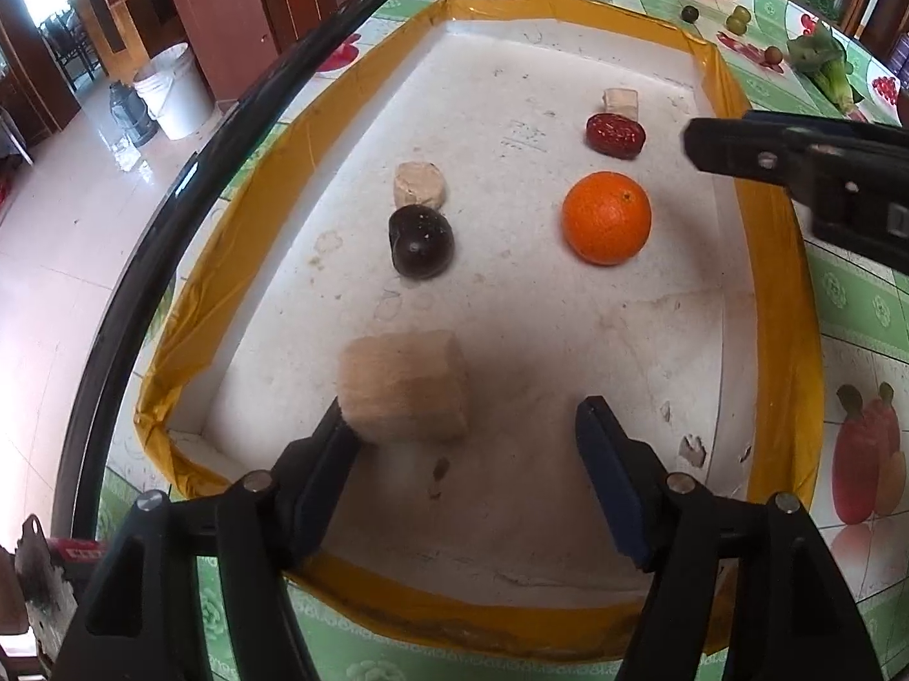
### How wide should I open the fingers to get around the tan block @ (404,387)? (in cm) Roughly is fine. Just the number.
4

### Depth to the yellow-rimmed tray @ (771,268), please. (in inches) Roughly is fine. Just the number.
4

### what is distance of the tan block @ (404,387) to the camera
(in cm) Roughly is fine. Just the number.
10

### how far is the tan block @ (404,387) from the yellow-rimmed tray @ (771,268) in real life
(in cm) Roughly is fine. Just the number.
13

